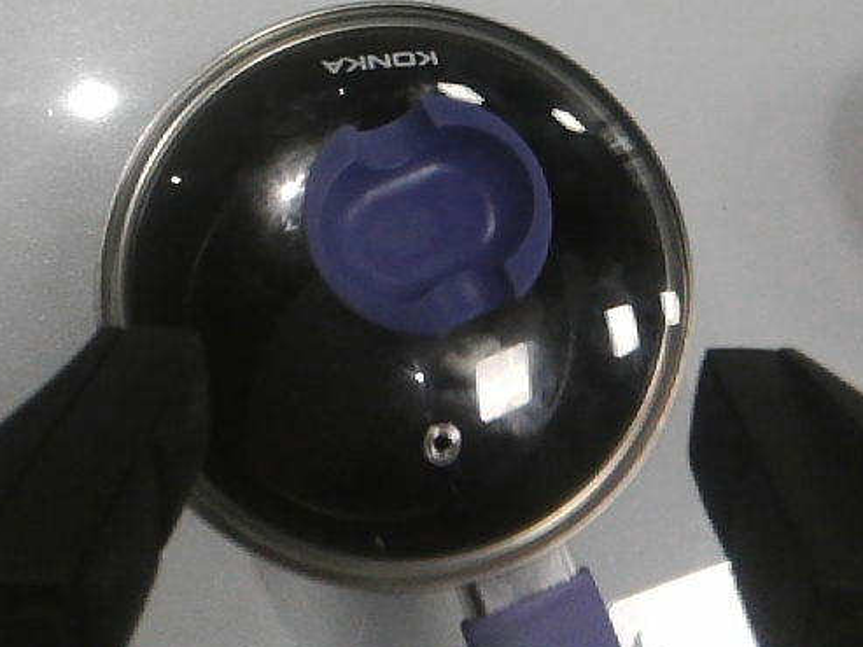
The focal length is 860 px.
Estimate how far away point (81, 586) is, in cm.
7.1
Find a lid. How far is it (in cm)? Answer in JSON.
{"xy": [410, 224], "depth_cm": 21.0}
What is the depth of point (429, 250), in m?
0.208
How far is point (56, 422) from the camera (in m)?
0.088
